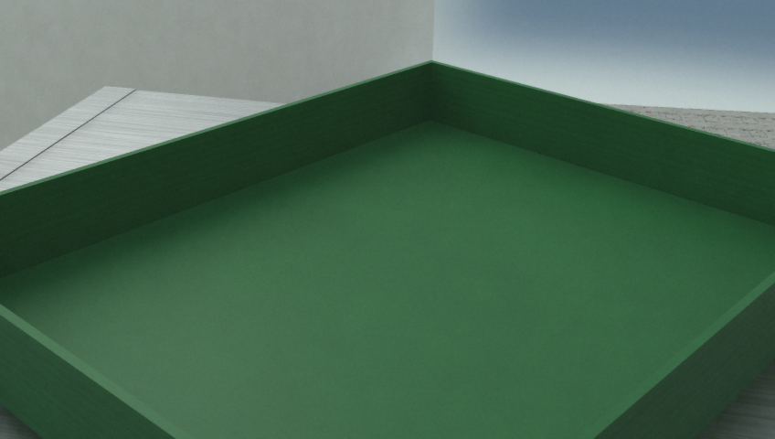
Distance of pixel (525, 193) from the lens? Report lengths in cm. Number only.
34.1
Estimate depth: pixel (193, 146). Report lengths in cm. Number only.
31.8
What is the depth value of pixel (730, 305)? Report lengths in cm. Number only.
27.3
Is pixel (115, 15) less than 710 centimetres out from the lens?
yes
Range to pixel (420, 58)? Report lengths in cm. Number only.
539.7
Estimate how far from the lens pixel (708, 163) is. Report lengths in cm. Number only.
32.9
